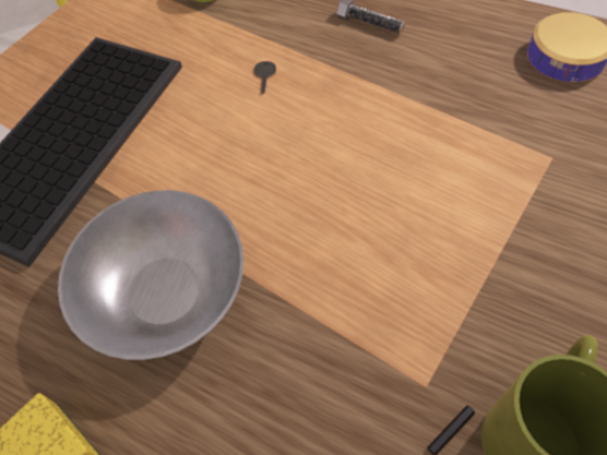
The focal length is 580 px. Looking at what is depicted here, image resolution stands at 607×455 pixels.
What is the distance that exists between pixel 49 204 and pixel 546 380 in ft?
1.589

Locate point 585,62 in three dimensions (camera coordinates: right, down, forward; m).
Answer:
(0.304, -0.178, 0.638)

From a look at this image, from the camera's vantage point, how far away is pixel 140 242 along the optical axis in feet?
1.860

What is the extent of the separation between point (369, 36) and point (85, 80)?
1.158ft

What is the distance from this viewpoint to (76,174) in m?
0.609

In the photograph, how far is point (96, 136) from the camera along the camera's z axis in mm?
634

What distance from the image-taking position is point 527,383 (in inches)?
17.71

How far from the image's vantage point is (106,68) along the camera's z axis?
695mm

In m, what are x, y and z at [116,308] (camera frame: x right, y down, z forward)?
(-0.174, 0.075, 0.539)

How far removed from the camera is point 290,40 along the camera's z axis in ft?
2.377

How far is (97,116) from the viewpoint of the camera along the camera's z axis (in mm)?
650

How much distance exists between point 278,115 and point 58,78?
27.9cm

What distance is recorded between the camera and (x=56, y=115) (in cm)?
65.4

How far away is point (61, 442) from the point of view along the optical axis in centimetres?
44.8

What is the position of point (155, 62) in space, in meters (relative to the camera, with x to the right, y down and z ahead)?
(-0.180, -0.201, 0.691)

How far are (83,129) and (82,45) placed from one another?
6.46 inches
